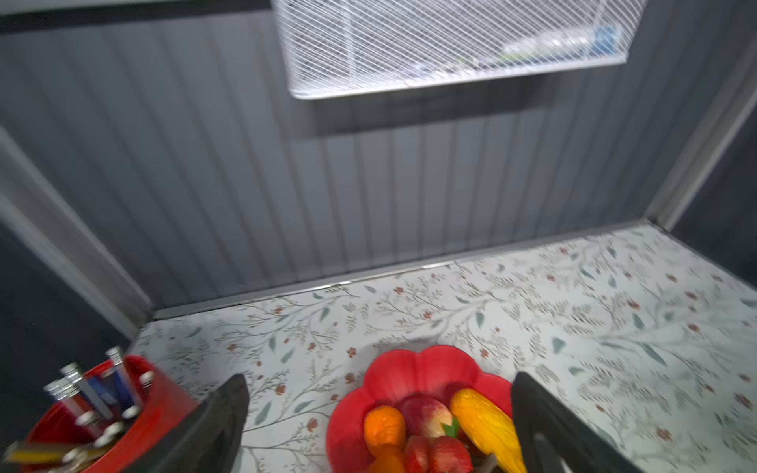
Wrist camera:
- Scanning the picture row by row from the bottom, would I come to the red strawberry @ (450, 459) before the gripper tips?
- yes
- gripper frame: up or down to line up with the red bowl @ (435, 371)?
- down
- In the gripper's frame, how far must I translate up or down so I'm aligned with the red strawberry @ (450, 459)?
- down 18.4 cm
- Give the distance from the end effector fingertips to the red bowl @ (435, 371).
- 31.9 cm
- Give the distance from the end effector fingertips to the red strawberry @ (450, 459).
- 20.6 cm
